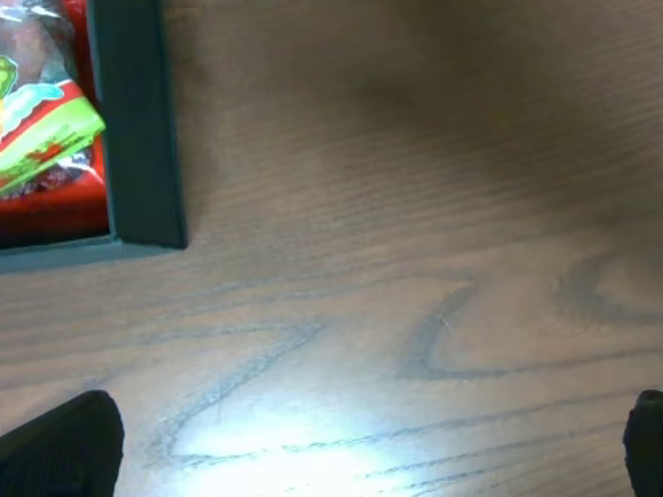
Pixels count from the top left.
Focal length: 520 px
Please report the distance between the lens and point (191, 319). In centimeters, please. around 28.0 centimeters
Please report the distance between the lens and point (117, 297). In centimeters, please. around 28.2 centimeters
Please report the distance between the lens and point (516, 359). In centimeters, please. around 27.1 centimeters
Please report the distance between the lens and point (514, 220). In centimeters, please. around 27.4 centimeters
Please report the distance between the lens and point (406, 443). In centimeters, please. around 27.2 centimeters
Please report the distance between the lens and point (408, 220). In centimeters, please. around 27.7 centimeters
